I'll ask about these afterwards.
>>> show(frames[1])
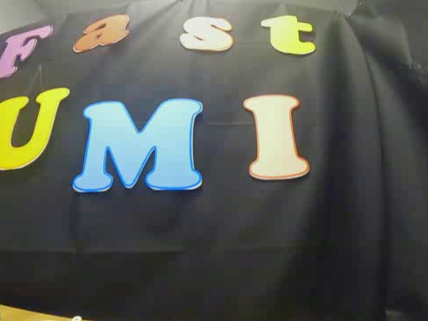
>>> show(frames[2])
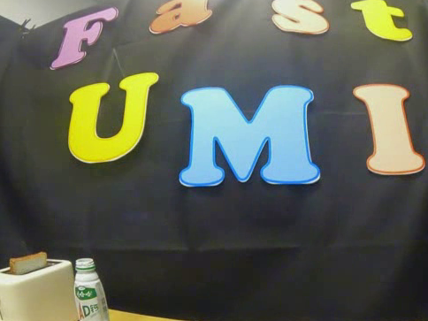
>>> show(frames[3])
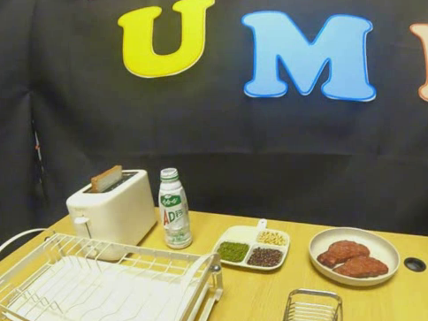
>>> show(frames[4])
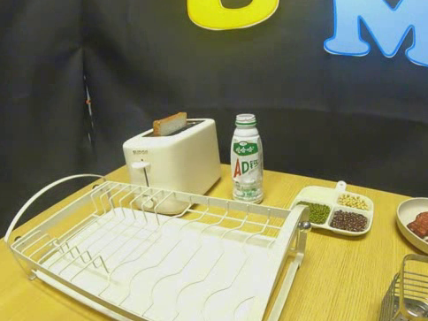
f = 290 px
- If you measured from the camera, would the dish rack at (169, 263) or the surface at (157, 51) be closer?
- the dish rack at (169, 263)
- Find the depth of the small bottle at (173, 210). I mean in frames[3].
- around 599 mm
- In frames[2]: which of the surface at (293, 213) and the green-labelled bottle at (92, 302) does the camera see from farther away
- the surface at (293, 213)
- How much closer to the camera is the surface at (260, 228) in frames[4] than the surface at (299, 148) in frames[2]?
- 232 mm
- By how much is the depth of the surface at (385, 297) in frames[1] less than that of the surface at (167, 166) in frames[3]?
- 317 mm
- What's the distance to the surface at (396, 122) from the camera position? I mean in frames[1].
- around 689 mm
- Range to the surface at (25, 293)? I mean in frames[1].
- around 608 mm
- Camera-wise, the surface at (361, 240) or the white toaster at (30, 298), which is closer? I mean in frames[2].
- the white toaster at (30, 298)
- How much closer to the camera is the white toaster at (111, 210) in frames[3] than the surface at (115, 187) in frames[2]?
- 201 mm
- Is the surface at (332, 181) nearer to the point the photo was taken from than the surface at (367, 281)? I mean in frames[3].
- no
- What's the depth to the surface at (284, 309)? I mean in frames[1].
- around 620 mm
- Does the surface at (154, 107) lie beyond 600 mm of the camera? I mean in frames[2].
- yes
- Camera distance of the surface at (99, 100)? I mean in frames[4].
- around 962 mm
